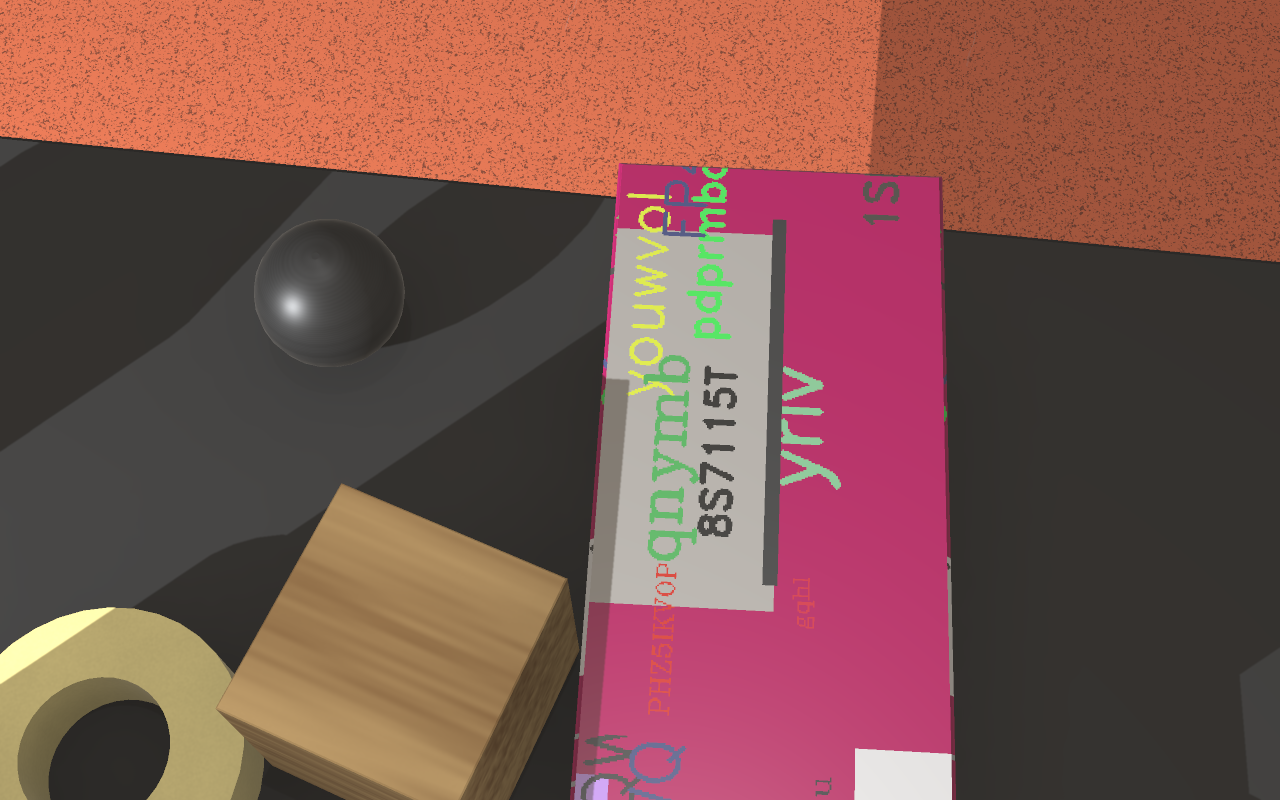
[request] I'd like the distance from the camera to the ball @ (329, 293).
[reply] About 371 millimeters
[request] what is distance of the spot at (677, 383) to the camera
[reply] About 314 millimeters
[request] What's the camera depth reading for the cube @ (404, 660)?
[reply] About 316 millimeters
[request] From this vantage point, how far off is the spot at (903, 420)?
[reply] About 310 millimeters
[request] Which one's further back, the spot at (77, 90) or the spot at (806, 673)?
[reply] The spot at (77, 90)
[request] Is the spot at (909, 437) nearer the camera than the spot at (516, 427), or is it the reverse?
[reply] The spot at (909, 437)
